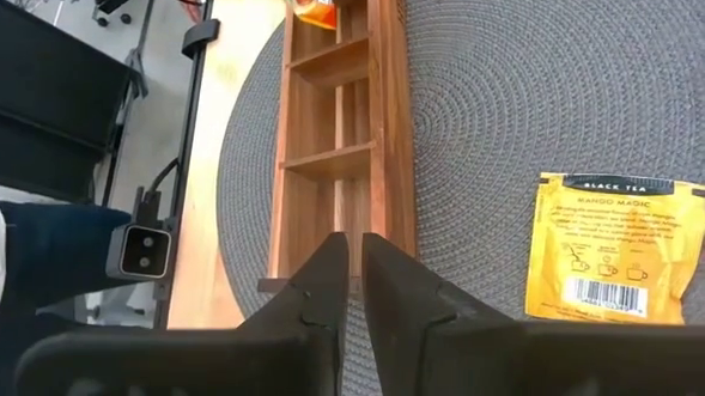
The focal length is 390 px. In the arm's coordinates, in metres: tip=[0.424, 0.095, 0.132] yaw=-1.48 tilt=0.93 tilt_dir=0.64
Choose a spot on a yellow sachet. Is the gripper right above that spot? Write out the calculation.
Yellow sachet: pixel (615, 247)
Where the gripper would land: (476, 294)
Offset right in the image ≈ 0.068 m
Offset up in the image ≈ 0.018 m
Image right, in the arm's axes = (cos(yaw), sin(yaw)) = (cos(-1.48), sin(-1.48)) = (0.091, -0.996)
Image up, in the arm's axes = (-sin(yaw), cos(yaw)) = (0.996, 0.091)
Move = offset right × image right + offset up × image up = 0.068 × (0.091, -0.996) + 0.018 × (0.996, 0.091) = (0.024, -0.066) m
Goal = tip + move = (0.424, 0.095) + (0.024, -0.066) = (0.448, 0.029) m
Length of the move = √(0.024² + (-0.066)²) = 0.070 m
Lined up (within 0.02 m)? 0.070 ≥ 0.02, so no
